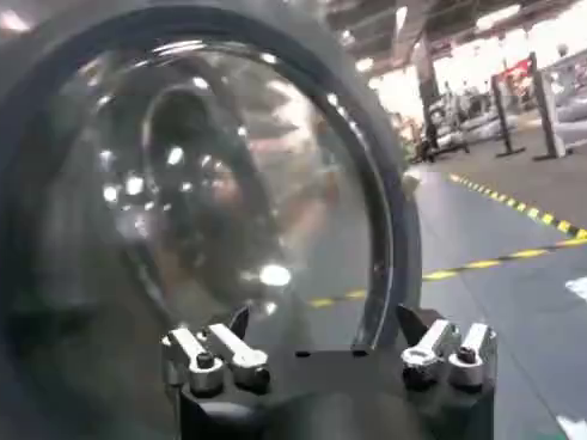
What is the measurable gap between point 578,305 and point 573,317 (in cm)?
7.5

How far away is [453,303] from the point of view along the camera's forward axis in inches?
54.22

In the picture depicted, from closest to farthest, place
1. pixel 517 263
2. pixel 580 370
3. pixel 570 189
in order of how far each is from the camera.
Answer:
pixel 580 370
pixel 517 263
pixel 570 189

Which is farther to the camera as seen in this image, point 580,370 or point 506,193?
point 506,193

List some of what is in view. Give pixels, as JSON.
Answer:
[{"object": "dryer door", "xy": [188, 203]}]

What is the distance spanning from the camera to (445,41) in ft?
23.928

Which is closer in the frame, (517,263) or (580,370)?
(580,370)

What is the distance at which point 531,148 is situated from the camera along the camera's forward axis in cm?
452.1

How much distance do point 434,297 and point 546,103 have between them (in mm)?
2688

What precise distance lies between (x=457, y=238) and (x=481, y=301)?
0.894m

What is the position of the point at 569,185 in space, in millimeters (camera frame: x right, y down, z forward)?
(1719, -212, 2373)

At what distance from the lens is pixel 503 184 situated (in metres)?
3.137

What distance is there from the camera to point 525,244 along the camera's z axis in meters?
1.683

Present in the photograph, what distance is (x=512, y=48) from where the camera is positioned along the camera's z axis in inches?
273.35

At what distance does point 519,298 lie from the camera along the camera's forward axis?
1.246 metres

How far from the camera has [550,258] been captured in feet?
4.770

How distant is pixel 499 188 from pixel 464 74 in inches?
198.48

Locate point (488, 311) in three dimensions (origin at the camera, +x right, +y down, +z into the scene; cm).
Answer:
(62.4, 29.2, 122.9)
